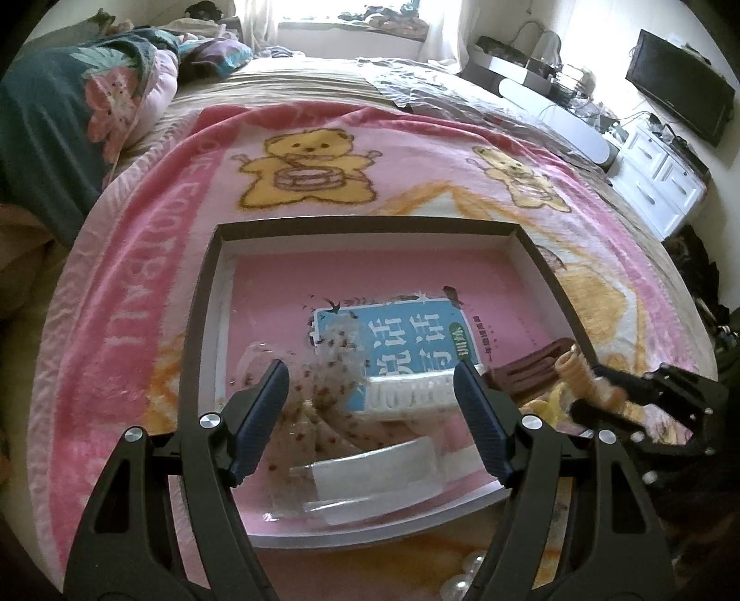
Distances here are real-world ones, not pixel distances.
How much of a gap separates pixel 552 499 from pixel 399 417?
10.9 cm

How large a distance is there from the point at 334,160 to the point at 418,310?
0.25 meters

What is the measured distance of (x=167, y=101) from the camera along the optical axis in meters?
0.42

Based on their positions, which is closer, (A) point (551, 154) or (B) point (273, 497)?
(B) point (273, 497)

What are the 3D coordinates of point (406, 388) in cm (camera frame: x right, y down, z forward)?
(2.1, 5.2, 15.2)

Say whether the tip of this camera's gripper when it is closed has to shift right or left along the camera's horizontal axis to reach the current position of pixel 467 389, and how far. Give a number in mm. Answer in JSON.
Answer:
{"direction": "right", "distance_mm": 37}

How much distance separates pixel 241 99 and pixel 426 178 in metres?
0.56

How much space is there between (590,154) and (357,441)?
6.202 feet

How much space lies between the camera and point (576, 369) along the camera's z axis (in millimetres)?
127

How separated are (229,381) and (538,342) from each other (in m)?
0.26

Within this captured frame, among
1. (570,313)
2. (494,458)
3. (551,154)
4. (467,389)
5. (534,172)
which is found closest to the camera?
(494,458)

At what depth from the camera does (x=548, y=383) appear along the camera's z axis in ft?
0.62

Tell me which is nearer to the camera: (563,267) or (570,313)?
(570,313)

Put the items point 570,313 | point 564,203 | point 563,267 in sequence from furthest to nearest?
1. point 564,203
2. point 563,267
3. point 570,313

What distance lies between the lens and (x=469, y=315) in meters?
0.23

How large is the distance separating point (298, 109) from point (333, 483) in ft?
1.75

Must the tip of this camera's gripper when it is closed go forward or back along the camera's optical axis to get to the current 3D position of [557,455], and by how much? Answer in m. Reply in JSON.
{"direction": "back", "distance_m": 0.075}

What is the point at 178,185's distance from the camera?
0.29 meters

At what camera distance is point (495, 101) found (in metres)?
0.94

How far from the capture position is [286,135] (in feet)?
1.29

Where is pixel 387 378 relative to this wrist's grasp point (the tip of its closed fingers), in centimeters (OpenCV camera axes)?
(1.0, 1.3, 2.7)

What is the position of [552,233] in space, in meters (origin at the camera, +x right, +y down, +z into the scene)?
(0.273, -0.091, 0.356)

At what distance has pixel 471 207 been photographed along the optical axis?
0.35m

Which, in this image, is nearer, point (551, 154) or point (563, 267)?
point (563, 267)

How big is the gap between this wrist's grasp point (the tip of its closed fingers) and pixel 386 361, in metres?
0.07

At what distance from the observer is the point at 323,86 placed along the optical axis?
2.154 feet

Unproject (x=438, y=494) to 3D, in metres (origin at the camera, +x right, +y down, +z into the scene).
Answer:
(0.044, 0.127, 0.145)
